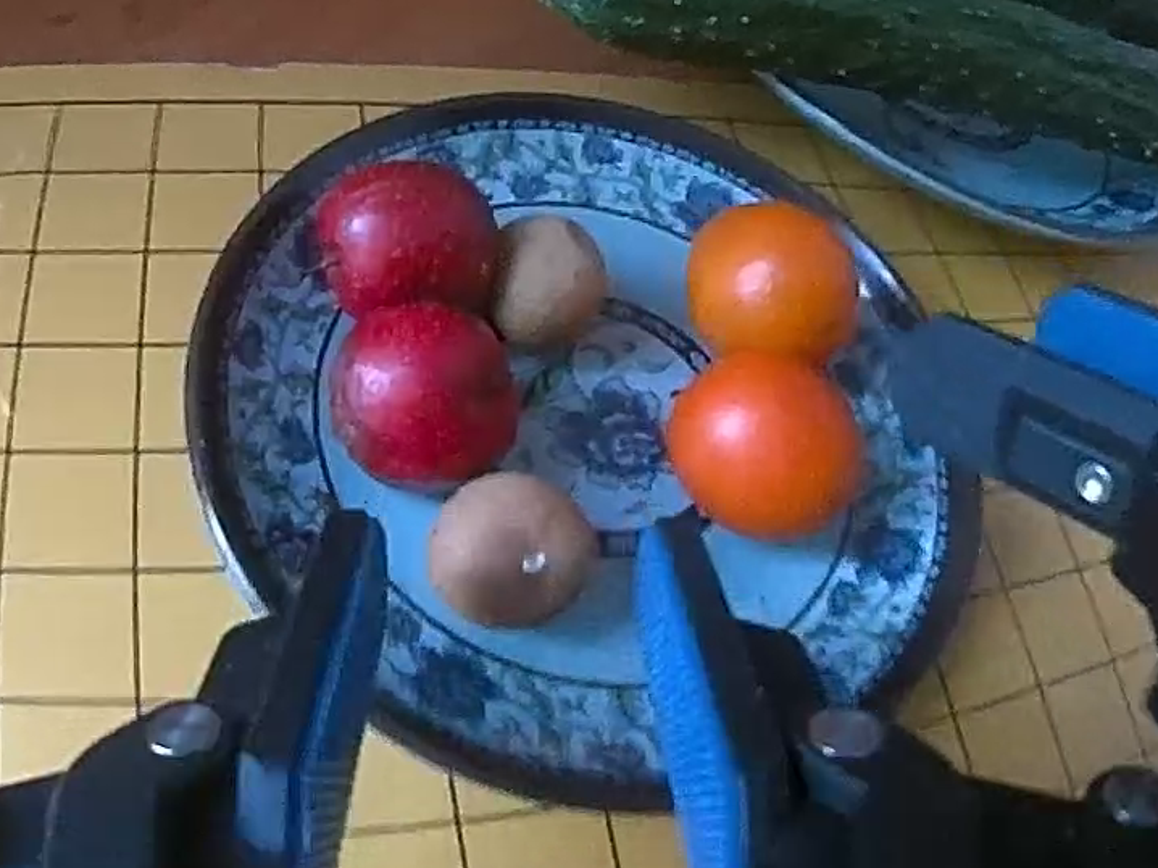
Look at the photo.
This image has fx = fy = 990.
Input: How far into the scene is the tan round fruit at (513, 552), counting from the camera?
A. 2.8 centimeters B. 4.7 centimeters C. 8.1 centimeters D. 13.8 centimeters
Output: D.
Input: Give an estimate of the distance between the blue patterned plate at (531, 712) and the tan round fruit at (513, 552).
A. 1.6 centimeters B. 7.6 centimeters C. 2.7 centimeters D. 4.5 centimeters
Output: C.
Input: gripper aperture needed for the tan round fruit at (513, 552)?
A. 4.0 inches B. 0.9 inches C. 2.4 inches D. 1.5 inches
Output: B.
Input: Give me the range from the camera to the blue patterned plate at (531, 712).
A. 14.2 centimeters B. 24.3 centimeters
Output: A.
